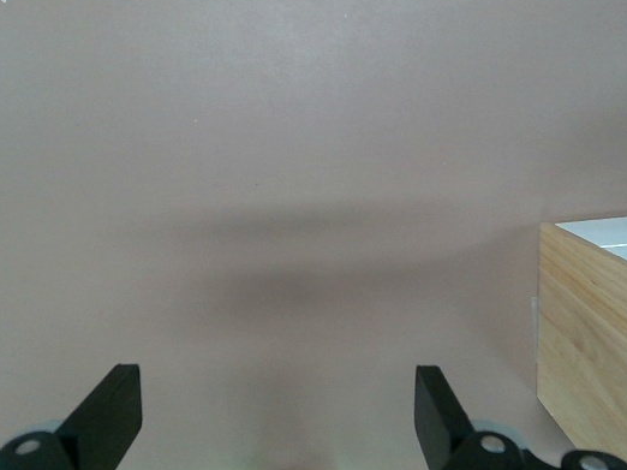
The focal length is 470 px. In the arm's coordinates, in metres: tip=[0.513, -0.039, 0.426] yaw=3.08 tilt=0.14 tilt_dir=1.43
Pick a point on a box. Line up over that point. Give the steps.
Box: pixel (613, 307)
Where the gripper would land: (304, 170)
Offset right in the picture: about 0.310 m
Offset up in the picture: about -0.117 m
Picture right, in the arm's axes = (cos(yaw), sin(yaw)) = (cos(3.08), sin(3.08)) = (-0.998, 0.062)
Picture up, in the arm's axes = (-sin(yaw), cos(yaw)) = (-0.062, -0.998)
Move = offset right * picture right + offset up * picture up = 0.310 * (-0.998, 0.062) + (-0.117) * (-0.062, -0.998) = (-0.302, 0.136) m
Target = tip + move = (0.513, -0.039) + (-0.302, 0.136) = (0.211, 0.097) m
Length of the move = sqrt((-0.302)^2 + 0.136^2) = 0.331 m
Lined up before the move (within 0.02 m)? 0.331 >= 0.02, so no
